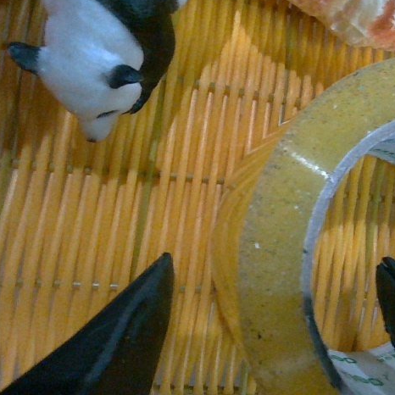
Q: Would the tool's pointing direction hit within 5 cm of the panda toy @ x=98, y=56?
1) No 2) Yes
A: 1)
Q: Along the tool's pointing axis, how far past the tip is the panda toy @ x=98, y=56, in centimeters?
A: 1 cm
